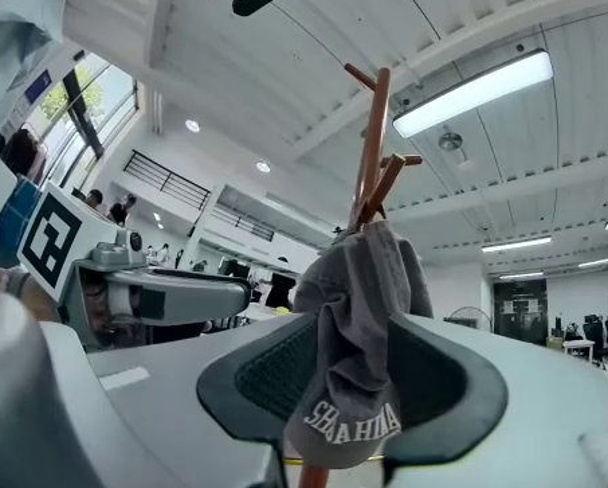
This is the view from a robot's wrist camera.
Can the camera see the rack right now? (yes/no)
yes
